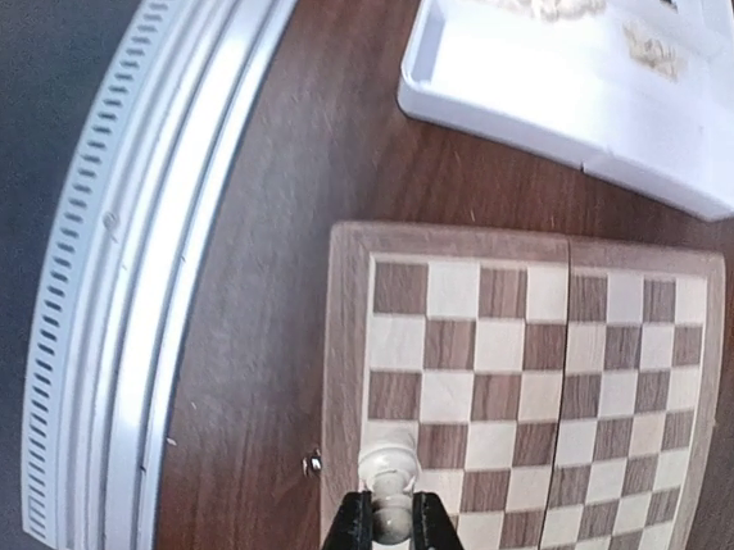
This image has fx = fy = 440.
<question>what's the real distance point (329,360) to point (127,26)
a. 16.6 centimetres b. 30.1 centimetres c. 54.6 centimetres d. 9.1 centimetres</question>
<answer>b</answer>
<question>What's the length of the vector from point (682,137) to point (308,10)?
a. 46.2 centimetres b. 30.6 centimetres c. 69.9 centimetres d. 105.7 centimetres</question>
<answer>b</answer>
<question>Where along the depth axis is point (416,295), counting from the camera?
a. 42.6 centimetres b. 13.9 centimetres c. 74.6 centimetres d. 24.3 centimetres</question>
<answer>d</answer>
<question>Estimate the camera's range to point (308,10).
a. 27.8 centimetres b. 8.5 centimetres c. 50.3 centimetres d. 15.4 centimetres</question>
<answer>a</answer>
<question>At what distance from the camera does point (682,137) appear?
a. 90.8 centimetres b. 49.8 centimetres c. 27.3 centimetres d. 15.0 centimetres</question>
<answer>c</answer>
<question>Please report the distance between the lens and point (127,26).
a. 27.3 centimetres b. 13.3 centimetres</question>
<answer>a</answer>
